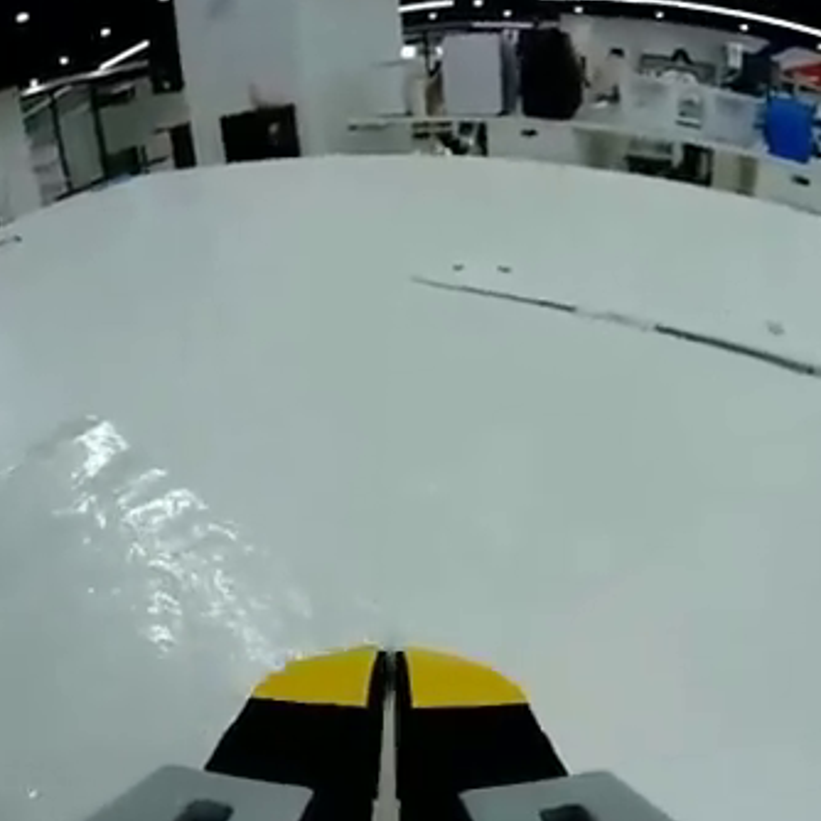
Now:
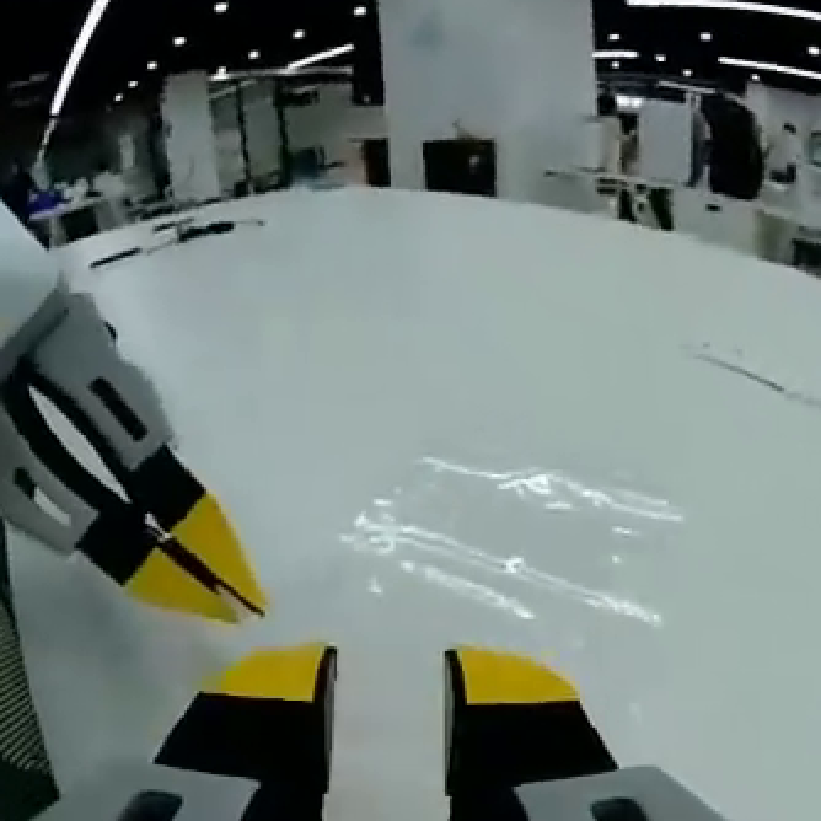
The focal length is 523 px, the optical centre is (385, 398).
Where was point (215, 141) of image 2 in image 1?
[32, 158]
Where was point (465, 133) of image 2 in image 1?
[262, 101]
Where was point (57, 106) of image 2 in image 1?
out of view
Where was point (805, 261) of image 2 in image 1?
[638, 171]
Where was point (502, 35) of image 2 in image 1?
out of view
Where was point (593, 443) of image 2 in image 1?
[225, 458]
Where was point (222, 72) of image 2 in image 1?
[34, 84]
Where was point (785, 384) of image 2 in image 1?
[580, 304]
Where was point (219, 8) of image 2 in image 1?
[21, 19]
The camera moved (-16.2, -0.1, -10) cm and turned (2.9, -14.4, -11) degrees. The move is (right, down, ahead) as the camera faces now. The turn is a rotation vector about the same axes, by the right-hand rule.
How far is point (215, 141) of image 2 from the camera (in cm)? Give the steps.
Same point in image 1: (32, 158)
Lens distortion: too large to triangulate
Estimated depth: about 546.3 cm
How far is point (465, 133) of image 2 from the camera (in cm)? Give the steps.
Same point in image 1: (262, 101)
Lens distortion: too large to triangulate
Estimated depth: about 257.6 cm
